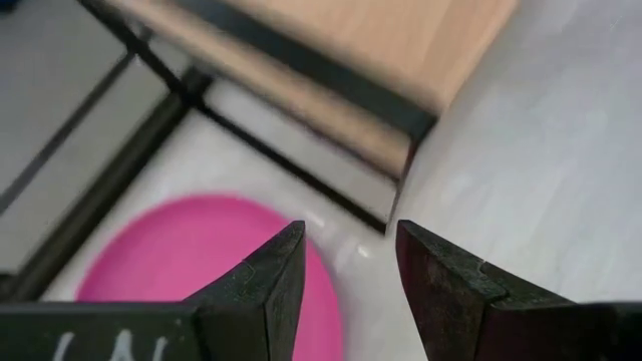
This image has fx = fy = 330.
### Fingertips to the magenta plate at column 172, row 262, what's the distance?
The Euclidean distance from the gripper fingertips to the magenta plate at column 172, row 262 is 193 mm.

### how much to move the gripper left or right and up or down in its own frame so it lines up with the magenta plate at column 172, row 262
The alignment correction needed for the magenta plate at column 172, row 262 in the tool frame is 128 mm left and 87 mm down.

